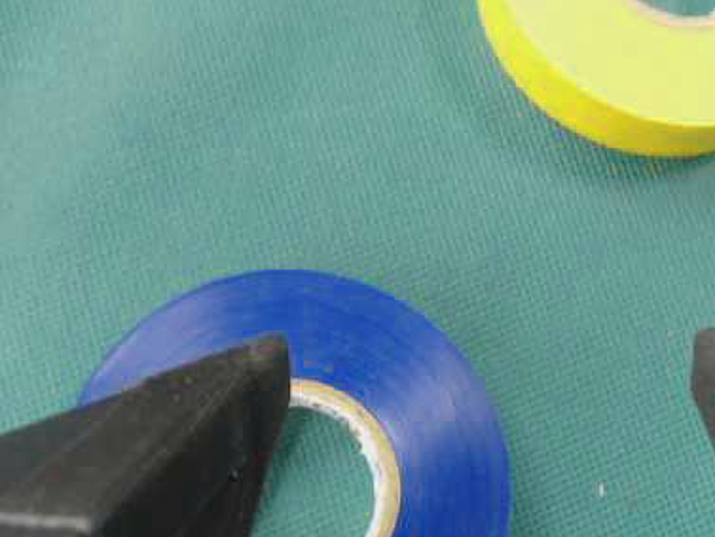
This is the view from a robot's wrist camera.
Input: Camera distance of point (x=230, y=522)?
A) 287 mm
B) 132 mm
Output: B)
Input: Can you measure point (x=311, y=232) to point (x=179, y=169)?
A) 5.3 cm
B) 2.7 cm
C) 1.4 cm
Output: B)
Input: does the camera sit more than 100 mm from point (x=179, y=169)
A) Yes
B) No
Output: A)
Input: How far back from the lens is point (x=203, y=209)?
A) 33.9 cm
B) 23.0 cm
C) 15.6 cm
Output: B)
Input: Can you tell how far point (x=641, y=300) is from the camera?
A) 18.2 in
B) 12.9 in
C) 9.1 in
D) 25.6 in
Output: C)
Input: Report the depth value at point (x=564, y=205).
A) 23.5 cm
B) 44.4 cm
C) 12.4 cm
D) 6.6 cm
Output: A)
